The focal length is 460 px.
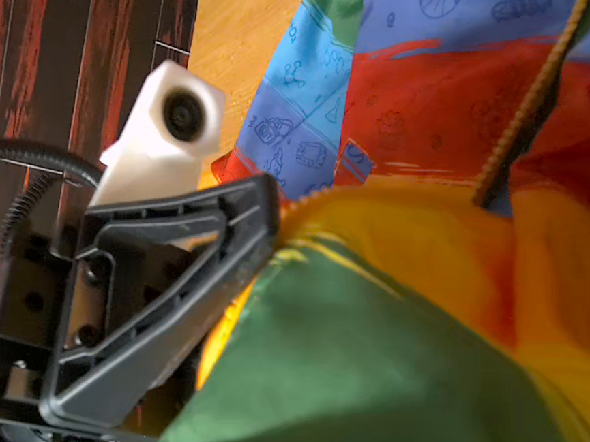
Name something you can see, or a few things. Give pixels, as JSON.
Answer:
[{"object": "jacket", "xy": [418, 433]}]

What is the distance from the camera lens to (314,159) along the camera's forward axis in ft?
1.162

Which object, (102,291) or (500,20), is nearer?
(102,291)

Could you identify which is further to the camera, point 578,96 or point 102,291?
point 578,96

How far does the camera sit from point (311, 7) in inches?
15.11

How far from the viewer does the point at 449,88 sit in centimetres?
24.8

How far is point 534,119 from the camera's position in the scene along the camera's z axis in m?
0.221

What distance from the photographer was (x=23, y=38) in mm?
633

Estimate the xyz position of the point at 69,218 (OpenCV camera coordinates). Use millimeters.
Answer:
(-78, -1, 147)

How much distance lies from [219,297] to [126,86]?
707 mm

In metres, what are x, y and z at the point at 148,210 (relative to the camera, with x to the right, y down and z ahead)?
(-0.044, -0.003, 0.132)

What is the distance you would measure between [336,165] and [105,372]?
0.221m

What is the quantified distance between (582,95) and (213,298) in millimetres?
140

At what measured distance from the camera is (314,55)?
39.0cm

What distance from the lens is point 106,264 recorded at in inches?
5.43

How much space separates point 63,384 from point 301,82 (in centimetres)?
32.6

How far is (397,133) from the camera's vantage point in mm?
272

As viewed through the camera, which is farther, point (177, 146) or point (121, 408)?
point (177, 146)
